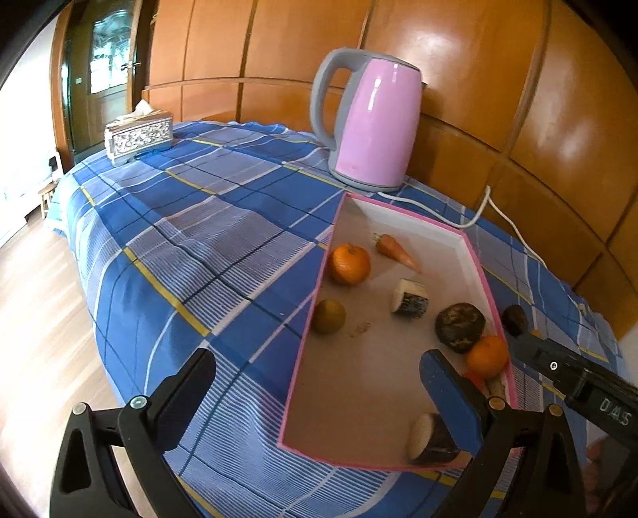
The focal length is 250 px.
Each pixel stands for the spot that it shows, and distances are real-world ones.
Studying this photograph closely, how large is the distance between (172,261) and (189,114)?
0.91 m

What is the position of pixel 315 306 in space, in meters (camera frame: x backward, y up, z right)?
(-0.175, -0.021, -0.001)

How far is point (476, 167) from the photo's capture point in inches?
16.28

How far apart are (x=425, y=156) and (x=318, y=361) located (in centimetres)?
50.8

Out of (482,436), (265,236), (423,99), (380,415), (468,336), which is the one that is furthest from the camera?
(423,99)

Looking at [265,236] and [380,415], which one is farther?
[265,236]

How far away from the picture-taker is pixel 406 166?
15.29 inches

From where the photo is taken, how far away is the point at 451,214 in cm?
40.6

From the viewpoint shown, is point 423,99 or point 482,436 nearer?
point 482,436

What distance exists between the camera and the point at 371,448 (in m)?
0.13

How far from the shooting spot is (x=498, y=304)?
267 mm

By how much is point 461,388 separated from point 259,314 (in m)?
0.15

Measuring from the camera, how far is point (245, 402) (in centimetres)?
14.6

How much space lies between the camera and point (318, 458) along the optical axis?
102 millimetres

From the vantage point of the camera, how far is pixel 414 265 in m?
0.26

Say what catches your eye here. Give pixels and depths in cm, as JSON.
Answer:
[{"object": "tray", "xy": [477, 263], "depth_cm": 25.6}, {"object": "green fruit", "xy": [328, 317], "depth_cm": 17.6}, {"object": "orange", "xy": [349, 264], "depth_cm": 20.8}, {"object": "tissue box", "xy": [138, 136], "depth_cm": 36.7}, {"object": "pink kettle", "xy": [371, 128], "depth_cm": 32.2}, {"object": "blue plaid cloth", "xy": [191, 247], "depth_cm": 23.0}]

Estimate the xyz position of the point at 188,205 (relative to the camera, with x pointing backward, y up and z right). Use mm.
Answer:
(-289, 97, -173)

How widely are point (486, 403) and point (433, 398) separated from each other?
0.03 metres
